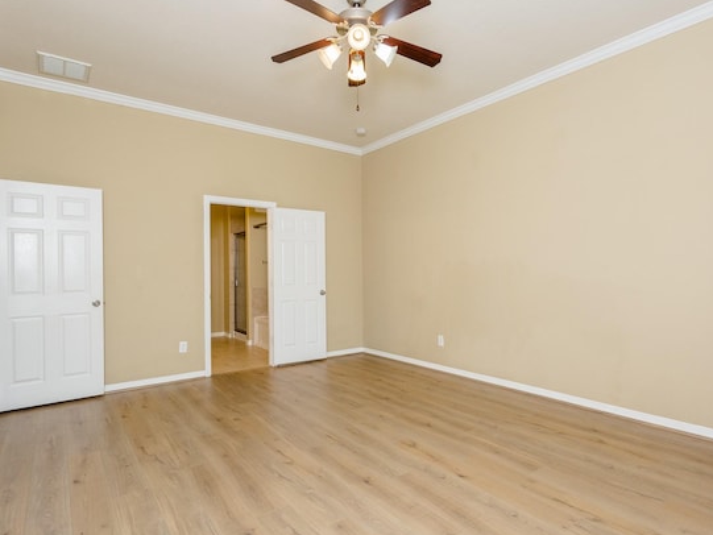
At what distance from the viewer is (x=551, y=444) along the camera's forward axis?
9.29 ft

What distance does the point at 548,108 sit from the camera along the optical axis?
384cm

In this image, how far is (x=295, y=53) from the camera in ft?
9.06

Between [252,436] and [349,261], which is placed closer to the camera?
[252,436]

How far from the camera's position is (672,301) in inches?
119

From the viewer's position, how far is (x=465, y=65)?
12.2ft

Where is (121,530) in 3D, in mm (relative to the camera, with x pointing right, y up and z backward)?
(-1119, -1258, -1997)

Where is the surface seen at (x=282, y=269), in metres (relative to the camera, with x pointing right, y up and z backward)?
(-0.96, -0.03, -5.42)

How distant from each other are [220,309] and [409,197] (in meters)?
4.72

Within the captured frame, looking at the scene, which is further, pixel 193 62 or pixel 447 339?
pixel 447 339

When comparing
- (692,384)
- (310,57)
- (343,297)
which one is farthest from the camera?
(343,297)

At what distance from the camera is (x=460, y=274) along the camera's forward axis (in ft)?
15.5

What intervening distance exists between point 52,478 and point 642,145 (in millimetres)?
4695

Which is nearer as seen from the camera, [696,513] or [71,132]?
[696,513]

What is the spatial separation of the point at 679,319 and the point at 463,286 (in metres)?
2.06

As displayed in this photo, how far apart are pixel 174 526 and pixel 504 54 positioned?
405 cm

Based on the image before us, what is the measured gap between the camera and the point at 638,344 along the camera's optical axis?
10.5 feet

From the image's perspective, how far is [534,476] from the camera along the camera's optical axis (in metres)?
2.41

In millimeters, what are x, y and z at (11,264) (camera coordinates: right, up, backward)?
(-3041, 28, -3743)

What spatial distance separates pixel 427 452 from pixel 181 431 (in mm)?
1892

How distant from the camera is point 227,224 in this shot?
8.19m

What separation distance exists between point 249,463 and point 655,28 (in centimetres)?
429

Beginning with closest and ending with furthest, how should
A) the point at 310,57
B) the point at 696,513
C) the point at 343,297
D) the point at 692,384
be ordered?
1. the point at 696,513
2. the point at 692,384
3. the point at 310,57
4. the point at 343,297
